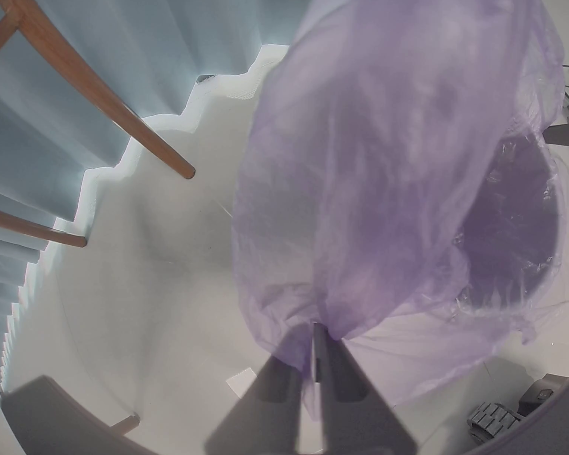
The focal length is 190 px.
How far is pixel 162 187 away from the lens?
0.373 meters

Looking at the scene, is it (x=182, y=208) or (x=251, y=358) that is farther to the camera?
(x=182, y=208)

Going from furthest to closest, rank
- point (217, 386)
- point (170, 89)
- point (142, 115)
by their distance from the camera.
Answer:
point (142, 115), point (170, 89), point (217, 386)

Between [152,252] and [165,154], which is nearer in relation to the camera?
[165,154]

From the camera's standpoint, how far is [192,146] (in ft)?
1.275

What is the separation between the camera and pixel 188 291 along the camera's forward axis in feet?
1.044

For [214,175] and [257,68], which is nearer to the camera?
[214,175]

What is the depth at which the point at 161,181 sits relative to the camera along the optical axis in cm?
37.7

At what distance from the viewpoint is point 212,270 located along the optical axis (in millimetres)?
322

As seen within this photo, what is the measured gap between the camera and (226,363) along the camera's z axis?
0.920 ft

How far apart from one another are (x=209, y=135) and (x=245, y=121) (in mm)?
84

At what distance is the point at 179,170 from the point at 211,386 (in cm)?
39.1

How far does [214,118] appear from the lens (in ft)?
1.319

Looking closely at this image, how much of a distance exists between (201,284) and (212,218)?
0.119 meters

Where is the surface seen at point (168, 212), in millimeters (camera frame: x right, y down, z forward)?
(-231, -29, 357)

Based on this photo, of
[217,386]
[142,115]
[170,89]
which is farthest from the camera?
[142,115]

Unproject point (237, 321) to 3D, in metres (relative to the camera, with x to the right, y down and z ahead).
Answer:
(-0.079, 0.153, 0.297)

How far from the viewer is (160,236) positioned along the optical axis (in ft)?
1.141

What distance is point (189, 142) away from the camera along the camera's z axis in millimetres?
392

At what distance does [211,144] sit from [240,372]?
0.436m

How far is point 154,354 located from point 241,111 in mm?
542

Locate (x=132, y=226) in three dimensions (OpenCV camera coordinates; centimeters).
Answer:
(-33.0, -0.2, 36.2)

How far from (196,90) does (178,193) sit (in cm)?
31.2
